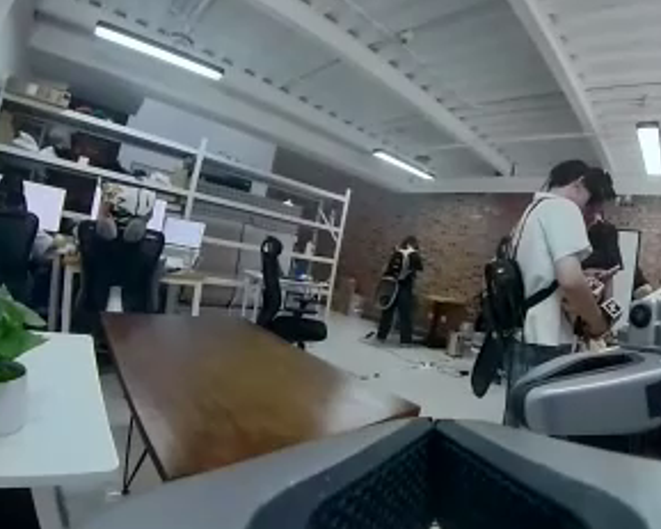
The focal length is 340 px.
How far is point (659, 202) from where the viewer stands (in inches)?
107.47

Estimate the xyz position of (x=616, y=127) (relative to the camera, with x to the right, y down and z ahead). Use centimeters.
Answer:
(281.2, -142.0, 256.5)

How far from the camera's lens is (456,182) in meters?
4.874

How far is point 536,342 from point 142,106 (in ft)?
16.592

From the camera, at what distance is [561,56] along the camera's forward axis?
1798mm

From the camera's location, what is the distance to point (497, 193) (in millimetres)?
4421

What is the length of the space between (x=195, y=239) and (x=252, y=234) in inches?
89.77

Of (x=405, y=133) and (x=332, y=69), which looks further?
(x=405, y=133)

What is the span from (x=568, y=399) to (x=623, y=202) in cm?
443.1

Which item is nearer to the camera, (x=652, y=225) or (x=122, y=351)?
(x=122, y=351)

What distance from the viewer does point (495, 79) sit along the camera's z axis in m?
2.601

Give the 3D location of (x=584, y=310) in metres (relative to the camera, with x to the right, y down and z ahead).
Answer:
(0.792, 0.158, 0.902)

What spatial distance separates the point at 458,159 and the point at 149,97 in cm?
405.5

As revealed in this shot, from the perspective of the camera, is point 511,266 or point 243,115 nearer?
point 511,266

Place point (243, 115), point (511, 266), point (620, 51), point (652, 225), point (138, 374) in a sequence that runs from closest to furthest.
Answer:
point (138, 374), point (511, 266), point (620, 51), point (652, 225), point (243, 115)

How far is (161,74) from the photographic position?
137.88 inches

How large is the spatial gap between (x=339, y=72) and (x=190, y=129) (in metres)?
2.387

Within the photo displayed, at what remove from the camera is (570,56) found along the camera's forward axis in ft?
6.328

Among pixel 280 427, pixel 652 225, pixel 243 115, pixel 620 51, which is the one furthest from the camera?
pixel 243 115

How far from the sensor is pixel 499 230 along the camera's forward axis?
4.360 m

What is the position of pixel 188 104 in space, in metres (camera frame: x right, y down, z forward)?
(-1.682, -1.778, 3.798)

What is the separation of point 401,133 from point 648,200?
3.274 metres

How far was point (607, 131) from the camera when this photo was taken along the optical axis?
2707mm
